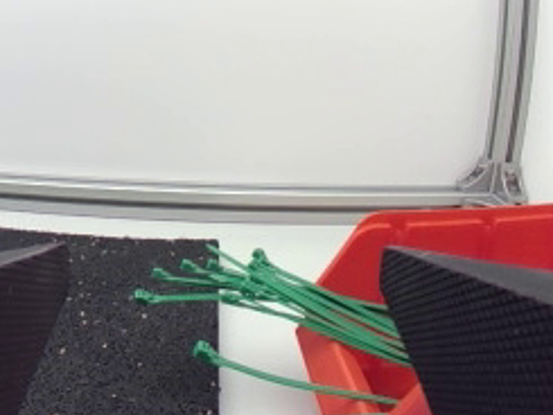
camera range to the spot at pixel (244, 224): 617 mm
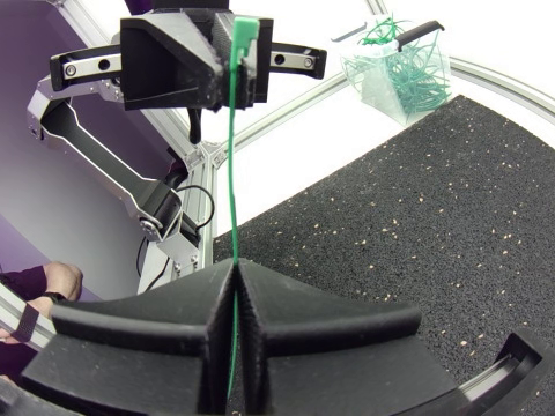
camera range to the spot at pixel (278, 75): 698 mm
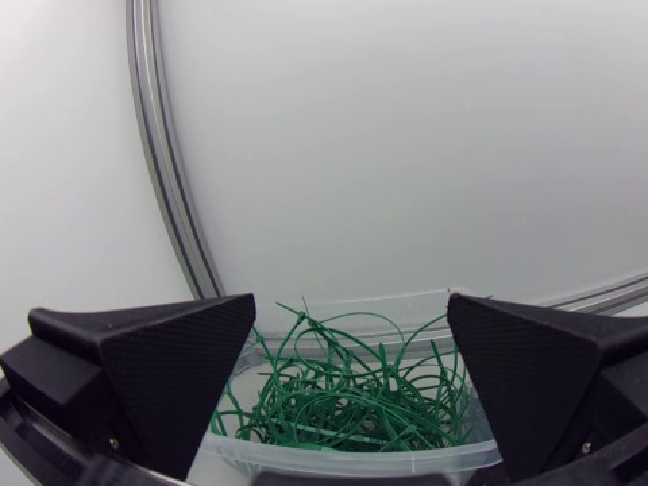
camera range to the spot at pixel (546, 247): 371 mm
